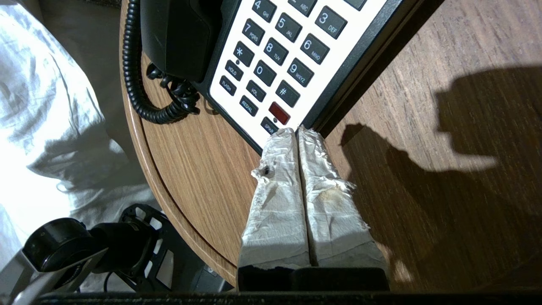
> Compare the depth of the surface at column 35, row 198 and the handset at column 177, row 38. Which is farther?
Of the surface at column 35, row 198 and the handset at column 177, row 38, the one sitting further away is the surface at column 35, row 198.
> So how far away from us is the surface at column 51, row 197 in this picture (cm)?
The distance from the camera to the surface at column 51, row 197 is 52.6 centimeters.
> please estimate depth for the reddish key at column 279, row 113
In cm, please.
The reddish key at column 279, row 113 appears at a camera distance of 16.6 centimeters.
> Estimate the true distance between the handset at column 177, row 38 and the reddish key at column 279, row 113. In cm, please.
The Euclidean distance from the handset at column 177, row 38 to the reddish key at column 279, row 113 measures 7.8 centimeters.
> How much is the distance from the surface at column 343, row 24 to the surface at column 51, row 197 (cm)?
The distance of the surface at column 343, row 24 from the surface at column 51, row 197 is about 62.8 centimeters.
